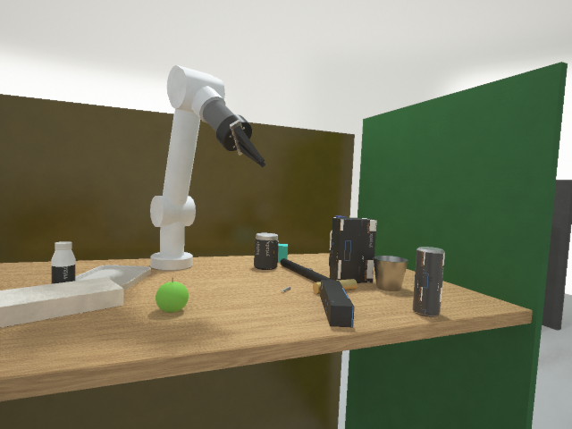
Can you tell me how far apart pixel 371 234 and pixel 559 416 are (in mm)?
1774

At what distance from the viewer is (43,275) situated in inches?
34.77

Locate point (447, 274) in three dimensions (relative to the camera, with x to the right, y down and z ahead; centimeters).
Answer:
(45.3, 16.9, 100.0)

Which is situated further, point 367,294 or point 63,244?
point 367,294

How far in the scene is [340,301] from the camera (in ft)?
2.153

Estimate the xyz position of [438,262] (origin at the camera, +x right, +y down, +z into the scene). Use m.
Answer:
(0.298, 0.094, 0.697)

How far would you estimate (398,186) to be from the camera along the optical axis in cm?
119.9

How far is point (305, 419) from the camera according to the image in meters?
1.514

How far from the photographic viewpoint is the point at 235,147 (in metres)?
0.775

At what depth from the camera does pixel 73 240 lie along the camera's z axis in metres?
1.139

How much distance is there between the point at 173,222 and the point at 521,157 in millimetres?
884

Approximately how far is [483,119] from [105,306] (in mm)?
963

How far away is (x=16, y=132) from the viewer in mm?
1060

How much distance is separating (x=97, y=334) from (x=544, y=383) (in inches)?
101.54

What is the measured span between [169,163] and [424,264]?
68.8 cm

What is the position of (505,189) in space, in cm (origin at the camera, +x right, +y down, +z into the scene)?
(51.9, -5.8, 84.3)

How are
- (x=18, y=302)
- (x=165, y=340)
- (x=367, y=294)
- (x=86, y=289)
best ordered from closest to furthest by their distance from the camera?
(x=165, y=340), (x=18, y=302), (x=86, y=289), (x=367, y=294)

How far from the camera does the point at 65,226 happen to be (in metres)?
1.127

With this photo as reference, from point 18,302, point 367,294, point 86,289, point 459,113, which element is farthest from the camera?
point 459,113

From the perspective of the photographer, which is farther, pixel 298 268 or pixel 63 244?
pixel 298 268

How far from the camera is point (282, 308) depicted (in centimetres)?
71.9

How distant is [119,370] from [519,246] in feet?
2.740
